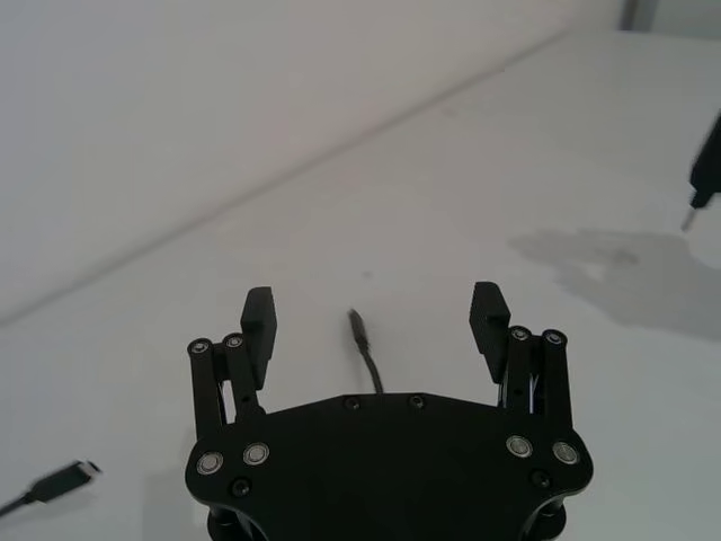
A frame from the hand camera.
### Roughly how far is pixel (109,383) from pixel (619,289) in the actual scene? A rough figure will do. Answer in a sentence.
My estimate is 45 cm.

### Roughly how far is pixel (593,269) from pixel (398,301) in the actual scene? A rough figure will do. Answer in a sentence.
My estimate is 17 cm.

### Roughly how far is pixel (222,92) from pixel (154,99) in the actual scene? A rough figure will do. Answer in a sentence.
My estimate is 7 cm.

